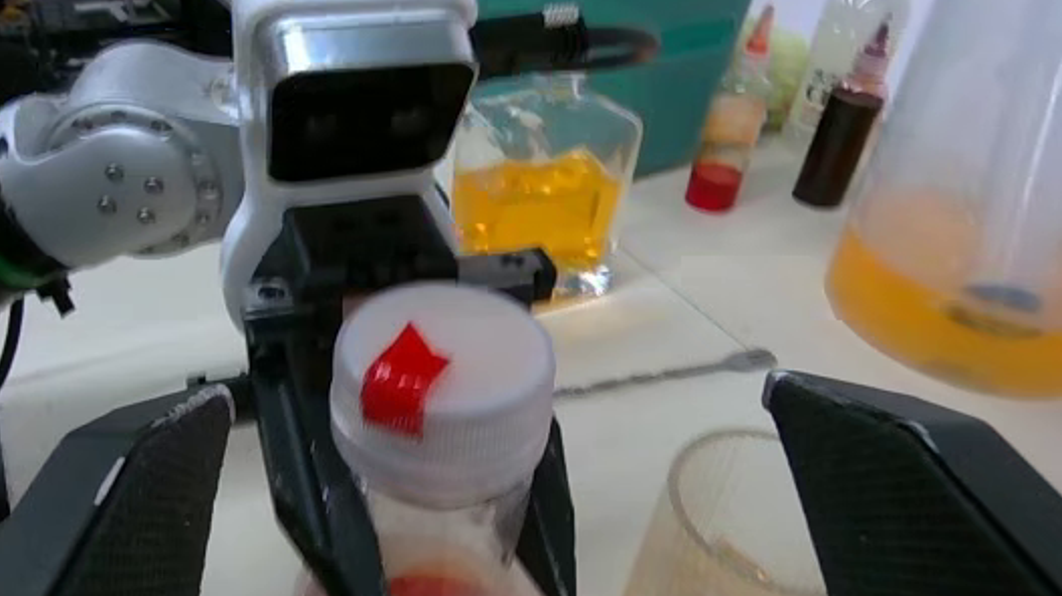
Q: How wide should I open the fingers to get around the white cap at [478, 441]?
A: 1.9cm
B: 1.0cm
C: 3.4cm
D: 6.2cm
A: C: 3.4cm
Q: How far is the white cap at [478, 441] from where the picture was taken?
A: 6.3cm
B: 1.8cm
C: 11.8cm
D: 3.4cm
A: C: 11.8cm
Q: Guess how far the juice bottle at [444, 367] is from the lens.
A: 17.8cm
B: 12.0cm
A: B: 12.0cm
